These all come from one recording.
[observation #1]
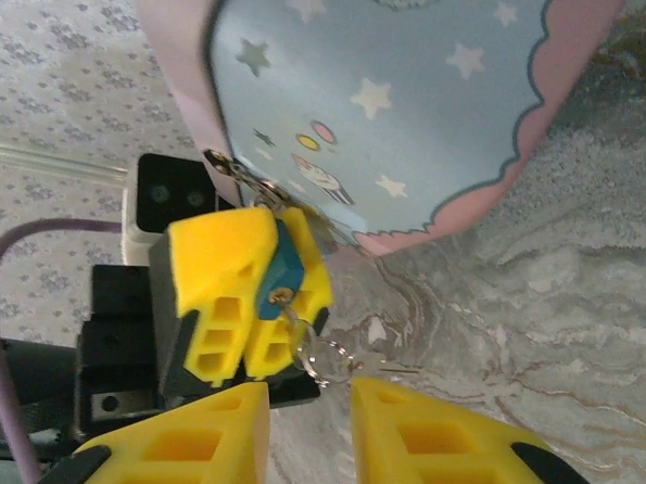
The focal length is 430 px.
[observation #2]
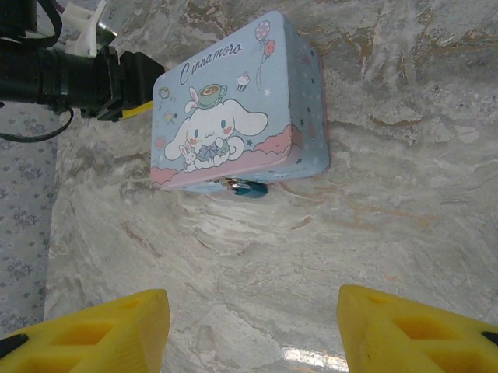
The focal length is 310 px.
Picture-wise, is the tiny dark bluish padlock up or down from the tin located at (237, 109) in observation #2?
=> down
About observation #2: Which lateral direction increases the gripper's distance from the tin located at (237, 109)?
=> right
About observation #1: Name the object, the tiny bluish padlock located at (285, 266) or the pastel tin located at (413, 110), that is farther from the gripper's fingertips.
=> pastel tin
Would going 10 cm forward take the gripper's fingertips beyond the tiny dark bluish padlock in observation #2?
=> No
